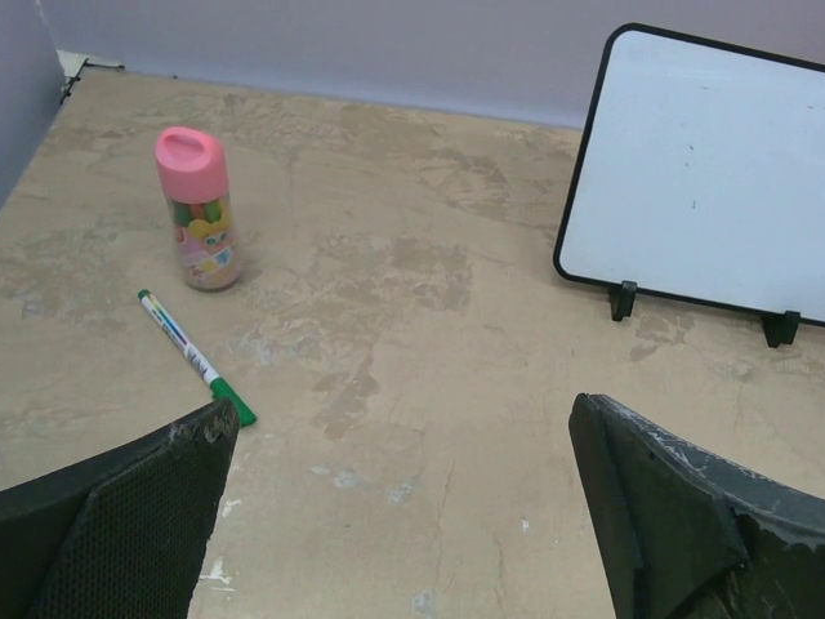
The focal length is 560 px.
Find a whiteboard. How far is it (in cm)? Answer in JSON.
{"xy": [756, 154], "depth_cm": 45.9}
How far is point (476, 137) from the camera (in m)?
0.633
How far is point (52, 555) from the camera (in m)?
0.073
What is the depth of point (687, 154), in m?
0.459
